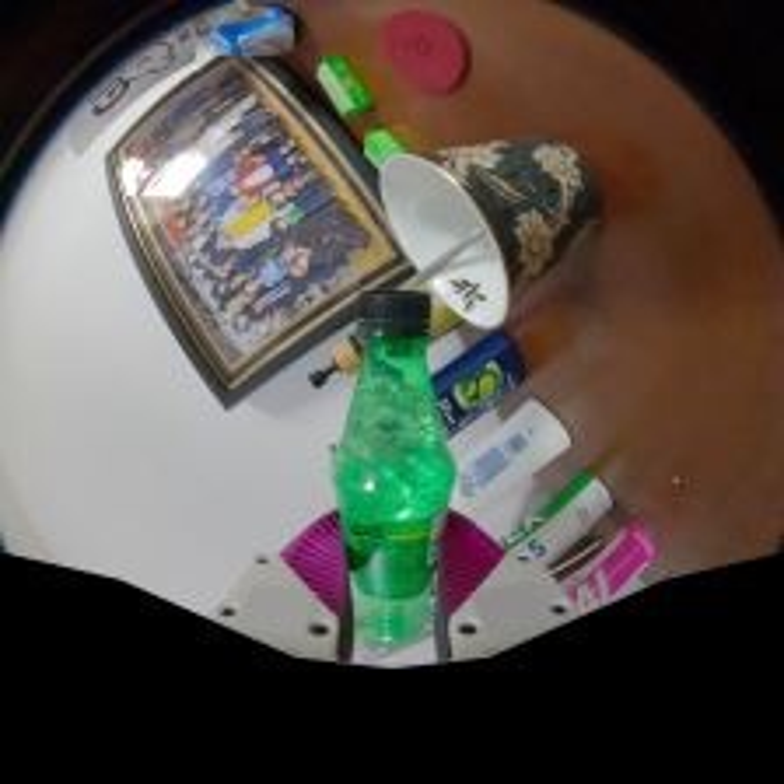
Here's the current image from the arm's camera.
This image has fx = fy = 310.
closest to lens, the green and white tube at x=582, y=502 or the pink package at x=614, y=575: The pink package.
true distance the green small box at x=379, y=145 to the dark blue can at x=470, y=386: 11 inches.
